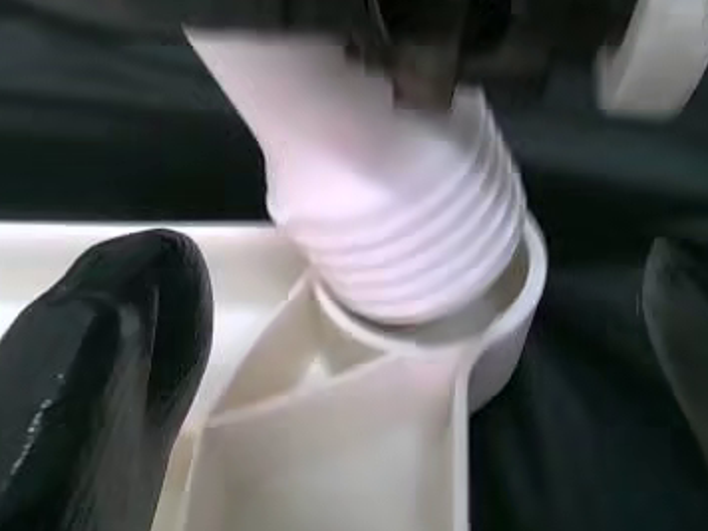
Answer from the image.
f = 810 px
Query: So how far away from us is the point at <518, 329> in this picture? Report lengths in inches.
Result: 6.4 in
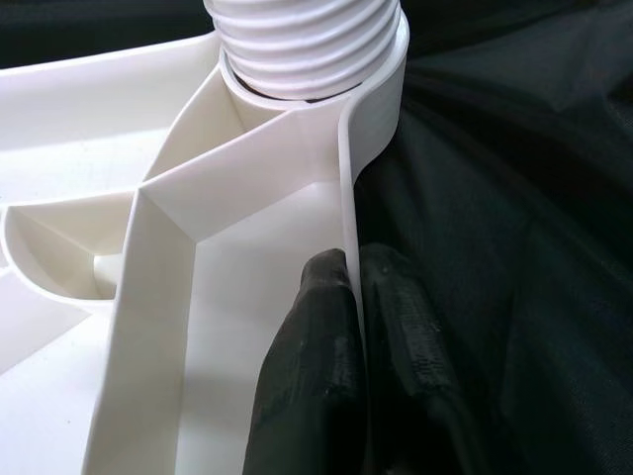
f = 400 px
Query: So how far away from us is the point at <239, 220> in this picture? Report lengths in inches.
Result: 6.3 in
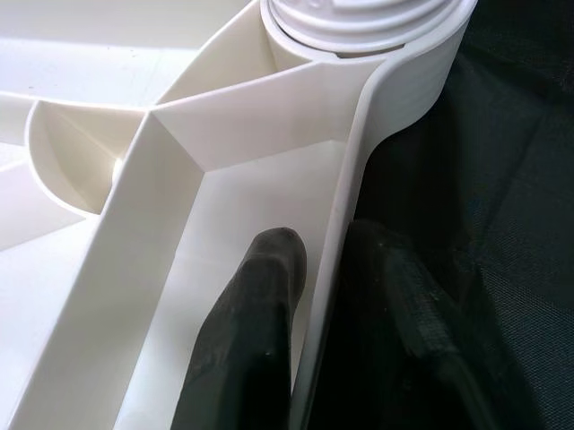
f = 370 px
Query: So how far away from us is the point at <191, 364> in this picture? Report lengths in inches.
Result: 2.4 in
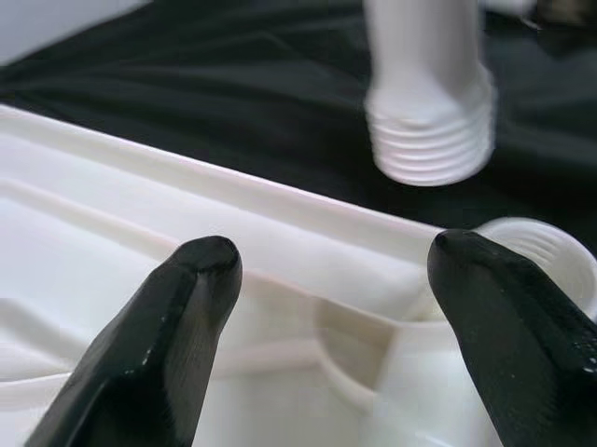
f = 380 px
Query: So how far away from us is the point at <292, 246> in this picture? Report lengths in inches.
Result: 6.9 in
